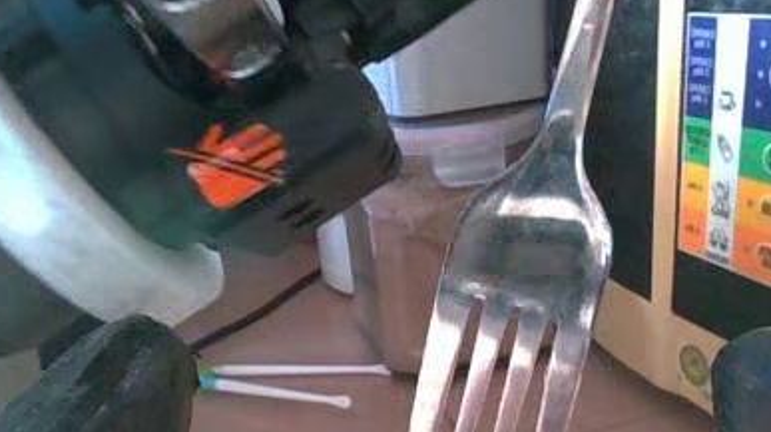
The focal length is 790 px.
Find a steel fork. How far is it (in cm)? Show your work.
Pixel: (530, 253)
Edge pixels: (473, 199), (610, 234)
Size in pixels = √((610 − 473)² + (234 − 199)²) = 141 px
Actual size ≈ 2.3 cm
Distance from the camera = focal length × actual size ÷ size in pixels = 790 × 2.3 ÷ 141 = 12.9 cm
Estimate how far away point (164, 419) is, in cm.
8.7
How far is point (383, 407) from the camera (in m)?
0.451
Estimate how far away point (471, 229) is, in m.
0.128
